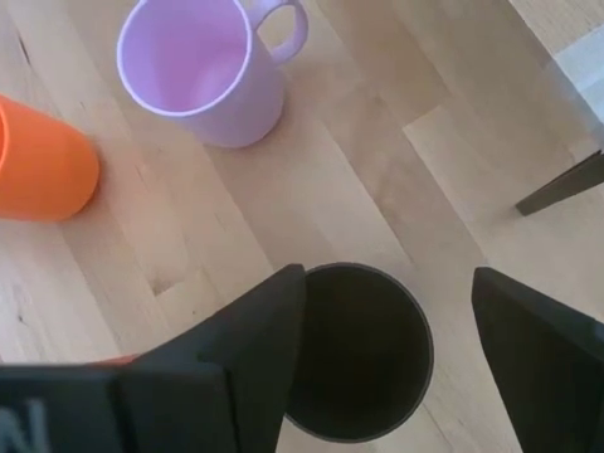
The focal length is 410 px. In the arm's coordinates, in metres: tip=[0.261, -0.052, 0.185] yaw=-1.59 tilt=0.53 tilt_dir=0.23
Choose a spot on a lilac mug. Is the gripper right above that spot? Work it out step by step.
Lilac mug: at (200, 76)
Spot straight below the gripper: (405, 293)
Error right in the picture ≈ -0.156 m
Error up in the picture ≈ 0.166 m
Picture right, in the arm's axes = (cos(yaw), sin(yaw)) = (cos(-1.59), sin(-1.59)) = (-0.019, -1.000)
Picture up, in the arm's axes = (-sin(yaw), cos(yaw)) = (1.000, -0.019)
Move = error right × picture right + error up × picture up = -0.156 × (-0.019, -1.000) + 0.166 × (1.000, -0.019) = (0.169, 0.153) m
Goal = tip + move = (0.261, -0.052) + (0.169, 0.153) = (0.430, 0.101) m
Length of the move = √(0.169² + 0.153²) = 0.228 m
Lined up (within 0.02 m)? 0.228 ≥ 0.02, so no
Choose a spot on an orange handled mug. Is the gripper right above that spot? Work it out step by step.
Orange handled mug: at (24, 162)
Spot straight below the gripper: (405, 293)
Error right in the picture ≈ -0.241 m
Error up in the picture ≈ 0.080 m
Picture right, in the arm's axes = (cos(yaw), sin(yaw)) = (cos(-1.59), sin(-1.59)) = (-0.019, -1.000)
Picture up, in the arm's axes = (-sin(yaw), cos(yaw)) = (1.000, -0.019)
Move = error right × picture right + error up × picture up = -0.241 × (-0.019, -1.000) + 0.080 × (1.000, -0.019) = (0.085, 0.239) m
Goal = tip + move = (0.261, -0.052) + (0.085, 0.239) = (0.346, 0.187) m
Length of the move = √(0.085² + 0.239²) = 0.254 m
Lined up (within 0.02 m)? 0.254 ≥ 0.02, so no
